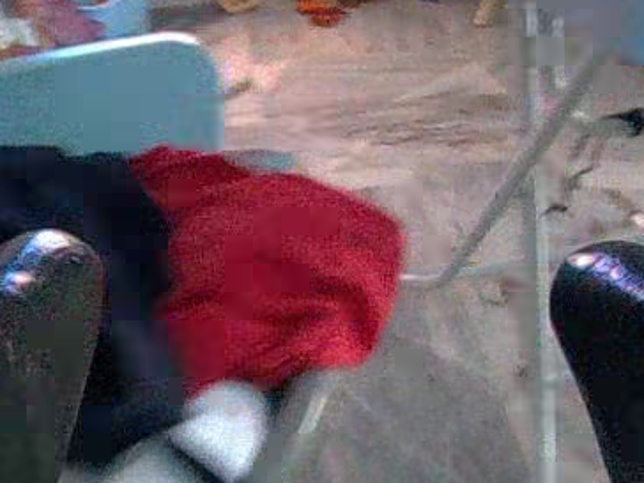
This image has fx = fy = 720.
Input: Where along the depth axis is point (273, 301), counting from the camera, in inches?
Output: 12.0 inches.
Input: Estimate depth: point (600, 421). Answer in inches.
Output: 3.6 inches.
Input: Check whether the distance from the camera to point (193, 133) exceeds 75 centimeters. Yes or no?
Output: No.
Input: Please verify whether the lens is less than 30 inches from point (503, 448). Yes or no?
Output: No.
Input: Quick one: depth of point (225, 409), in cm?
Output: 25.1 centimeters.
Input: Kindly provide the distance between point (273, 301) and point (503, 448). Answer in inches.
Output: 28.8 inches.
